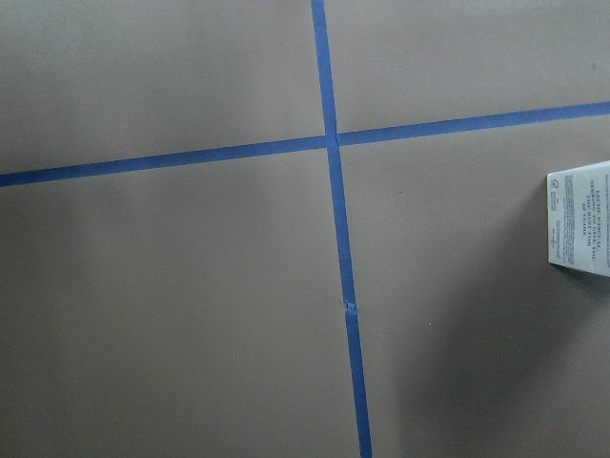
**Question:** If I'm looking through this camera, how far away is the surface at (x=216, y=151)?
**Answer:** 35 cm

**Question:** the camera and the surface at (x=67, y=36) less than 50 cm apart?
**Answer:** yes

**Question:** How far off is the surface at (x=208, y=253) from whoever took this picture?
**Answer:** 36 cm

